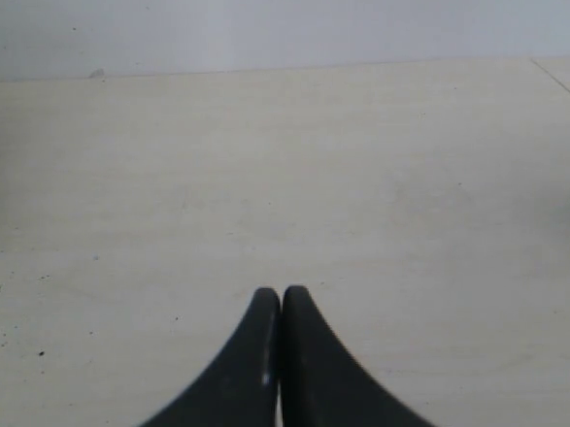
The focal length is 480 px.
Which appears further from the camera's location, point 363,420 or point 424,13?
point 424,13

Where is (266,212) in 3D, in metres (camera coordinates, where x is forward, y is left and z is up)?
(0.438, 0.017, 0.001)

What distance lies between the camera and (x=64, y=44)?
2.101 feet

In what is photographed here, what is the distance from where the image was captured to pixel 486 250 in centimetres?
39.4

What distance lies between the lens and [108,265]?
39.1 centimetres

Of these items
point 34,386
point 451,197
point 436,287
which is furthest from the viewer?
point 451,197

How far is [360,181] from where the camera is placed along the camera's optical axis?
0.47 m

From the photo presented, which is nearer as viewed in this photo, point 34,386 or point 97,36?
point 34,386

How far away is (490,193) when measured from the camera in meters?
0.45

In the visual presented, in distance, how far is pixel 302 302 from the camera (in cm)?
10.8

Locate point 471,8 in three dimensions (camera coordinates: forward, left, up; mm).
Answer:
(640, -251, 277)

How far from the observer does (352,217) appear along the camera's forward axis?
43.0 cm

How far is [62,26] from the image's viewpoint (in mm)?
625

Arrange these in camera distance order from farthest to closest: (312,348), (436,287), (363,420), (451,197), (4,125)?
(4,125), (451,197), (436,287), (312,348), (363,420)

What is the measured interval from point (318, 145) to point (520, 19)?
371 mm

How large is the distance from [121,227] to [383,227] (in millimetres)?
230

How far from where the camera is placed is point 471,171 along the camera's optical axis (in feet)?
1.58

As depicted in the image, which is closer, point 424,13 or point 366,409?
point 366,409

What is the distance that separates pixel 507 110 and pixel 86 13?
0.54 metres

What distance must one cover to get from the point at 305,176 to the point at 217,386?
1.355 feet

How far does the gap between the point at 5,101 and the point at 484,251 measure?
607 millimetres

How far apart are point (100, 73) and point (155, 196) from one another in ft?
1.01

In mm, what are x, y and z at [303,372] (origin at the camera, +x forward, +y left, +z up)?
(81, -3, -26)
